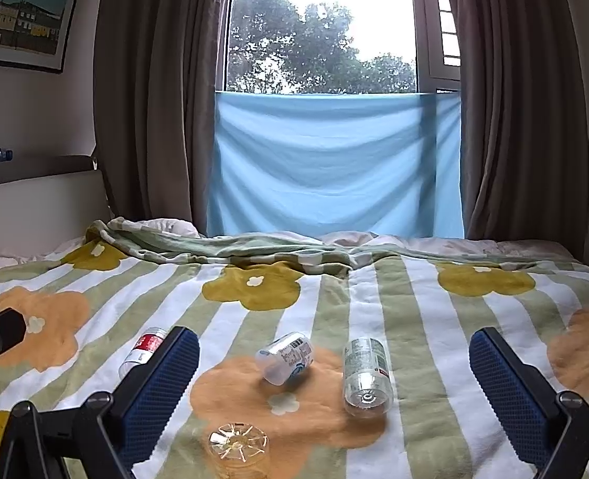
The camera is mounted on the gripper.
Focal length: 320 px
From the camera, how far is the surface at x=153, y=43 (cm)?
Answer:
105.1cm
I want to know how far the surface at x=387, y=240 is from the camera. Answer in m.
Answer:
0.980m
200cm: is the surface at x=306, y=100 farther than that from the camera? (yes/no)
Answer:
no
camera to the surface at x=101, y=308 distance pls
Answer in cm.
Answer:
62.8cm
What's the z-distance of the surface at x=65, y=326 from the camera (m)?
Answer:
0.540m
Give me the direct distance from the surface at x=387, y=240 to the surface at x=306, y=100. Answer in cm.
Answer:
66.0cm
